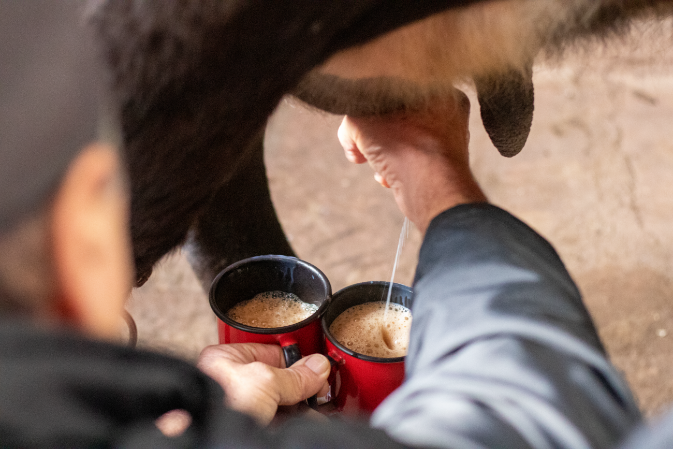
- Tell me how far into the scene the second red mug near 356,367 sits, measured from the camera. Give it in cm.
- 59.6 cm
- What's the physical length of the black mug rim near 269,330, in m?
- 0.082 m
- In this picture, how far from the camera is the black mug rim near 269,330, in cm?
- 60.4 cm
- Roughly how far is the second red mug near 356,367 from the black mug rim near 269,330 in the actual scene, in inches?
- 2.5 in
